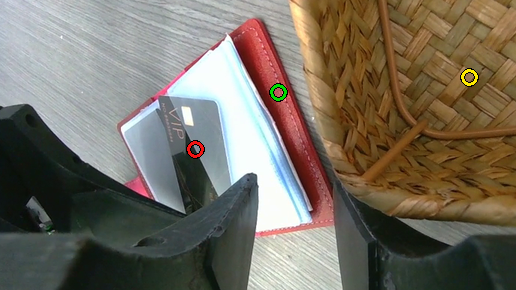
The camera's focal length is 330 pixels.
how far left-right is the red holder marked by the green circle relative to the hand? Left 8 mm.
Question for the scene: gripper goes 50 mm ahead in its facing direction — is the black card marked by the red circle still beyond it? Nope.
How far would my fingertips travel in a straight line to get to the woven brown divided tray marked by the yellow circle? 83 mm.
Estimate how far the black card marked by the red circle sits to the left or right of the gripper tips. Left 59 mm.
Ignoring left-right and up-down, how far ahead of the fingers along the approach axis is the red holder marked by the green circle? 34 mm.
